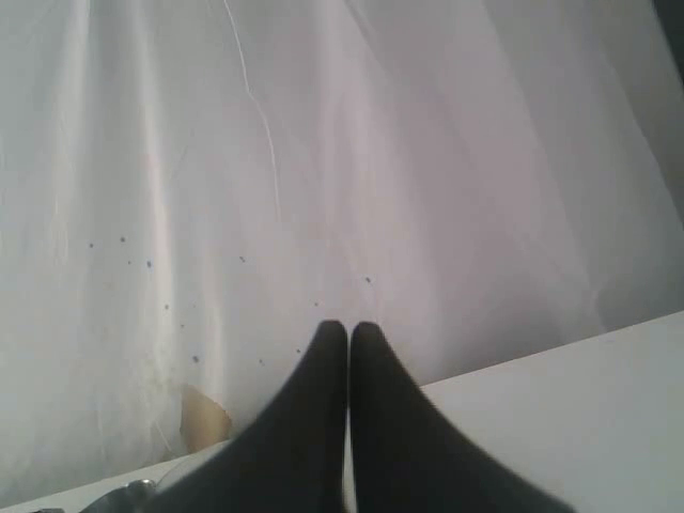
the surface at (87, 142) z distance from camera = 91.9 centimeters.
closer to camera (the surface at (317, 24) vs the surface at (382, 475)) = The surface at (382, 475).
the surface at (494, 322) camera distance = 80.1 centimeters.
nearer item, the surface at (541, 137) vs the surface at (226, 324) = The surface at (541, 137).
range to the white wall at (428, 160) = 79.7 centimeters.
sensor-to-surface at (532, 119) distance = 76.3 centimeters.
